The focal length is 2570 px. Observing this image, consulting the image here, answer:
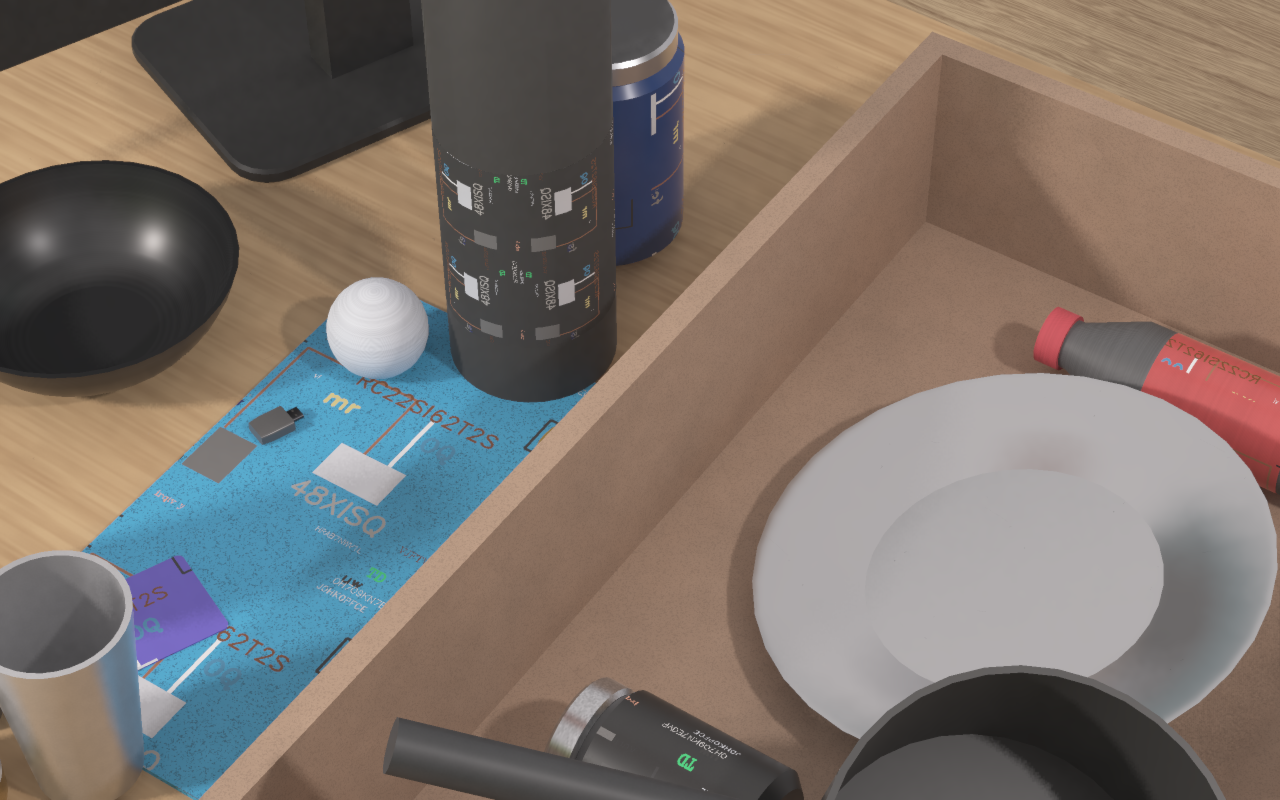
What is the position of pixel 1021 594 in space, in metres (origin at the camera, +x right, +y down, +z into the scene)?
(0.178, 0.091, 1.196)

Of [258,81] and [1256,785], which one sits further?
[258,81]

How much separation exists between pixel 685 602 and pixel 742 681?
5.4 centimetres

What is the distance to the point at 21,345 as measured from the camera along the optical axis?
1.353 meters

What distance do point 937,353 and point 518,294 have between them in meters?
0.231

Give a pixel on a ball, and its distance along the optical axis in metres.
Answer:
[377,328], 1.300 metres

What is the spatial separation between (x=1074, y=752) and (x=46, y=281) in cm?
62.3

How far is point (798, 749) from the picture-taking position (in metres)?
1.172

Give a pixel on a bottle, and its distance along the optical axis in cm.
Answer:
[1175,380], 126.5 cm

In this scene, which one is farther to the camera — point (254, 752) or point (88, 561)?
point (88, 561)

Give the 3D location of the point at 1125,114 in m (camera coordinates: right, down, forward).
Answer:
(0.246, -0.144, 1.300)

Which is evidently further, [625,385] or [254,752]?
[625,385]

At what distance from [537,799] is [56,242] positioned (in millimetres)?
562

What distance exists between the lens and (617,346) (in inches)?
53.41

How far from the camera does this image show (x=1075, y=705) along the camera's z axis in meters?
1.037

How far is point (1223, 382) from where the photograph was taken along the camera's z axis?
4.128ft

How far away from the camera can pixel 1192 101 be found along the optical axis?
2.779 metres

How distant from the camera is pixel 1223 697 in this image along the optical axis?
1.191m

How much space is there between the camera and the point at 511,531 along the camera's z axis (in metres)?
1.125
